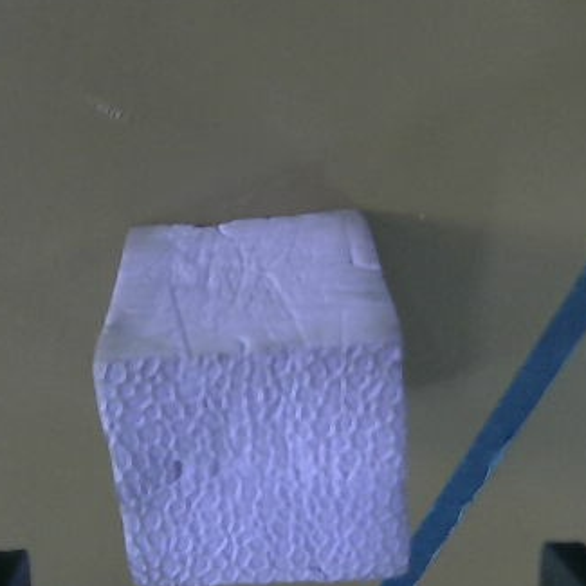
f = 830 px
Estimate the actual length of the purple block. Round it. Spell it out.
Eight centimetres
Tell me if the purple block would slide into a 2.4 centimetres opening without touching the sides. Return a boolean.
False
